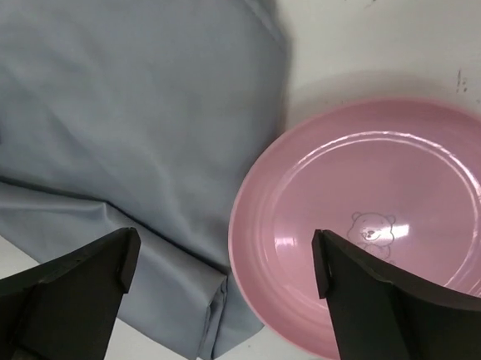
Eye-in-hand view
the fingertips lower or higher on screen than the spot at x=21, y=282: higher
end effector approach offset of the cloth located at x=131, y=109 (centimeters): 11.4
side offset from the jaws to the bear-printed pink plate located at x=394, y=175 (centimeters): right 11.3
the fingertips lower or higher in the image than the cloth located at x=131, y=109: lower
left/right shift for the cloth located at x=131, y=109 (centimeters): left 7.1
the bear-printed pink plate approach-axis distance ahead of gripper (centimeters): 7.2
